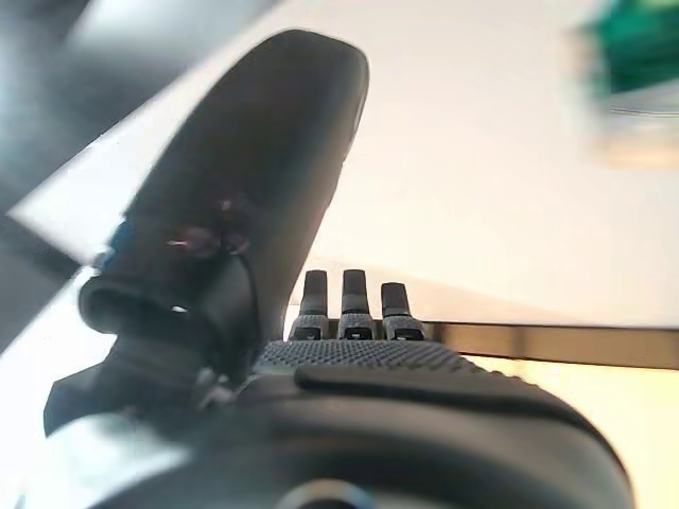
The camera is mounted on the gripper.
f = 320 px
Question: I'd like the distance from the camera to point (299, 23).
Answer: Approx. 32.5 centimetres.

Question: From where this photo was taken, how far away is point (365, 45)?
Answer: Approx. 31.7 centimetres.

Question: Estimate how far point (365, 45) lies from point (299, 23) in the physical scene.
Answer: Approx. 7.1 centimetres.

